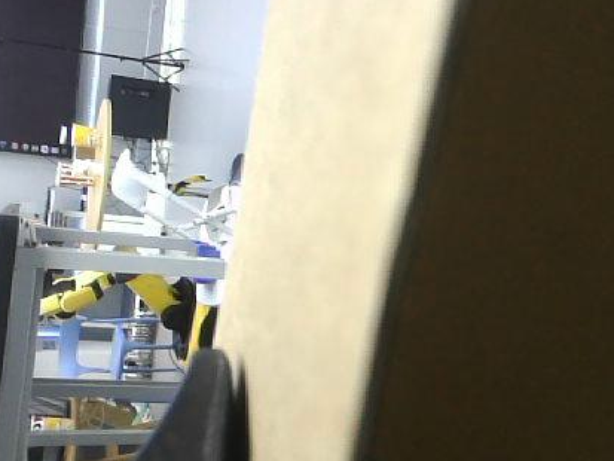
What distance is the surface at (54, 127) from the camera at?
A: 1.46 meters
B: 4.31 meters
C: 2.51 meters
B

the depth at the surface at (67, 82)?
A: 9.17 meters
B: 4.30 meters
B

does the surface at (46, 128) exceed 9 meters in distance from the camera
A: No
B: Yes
A

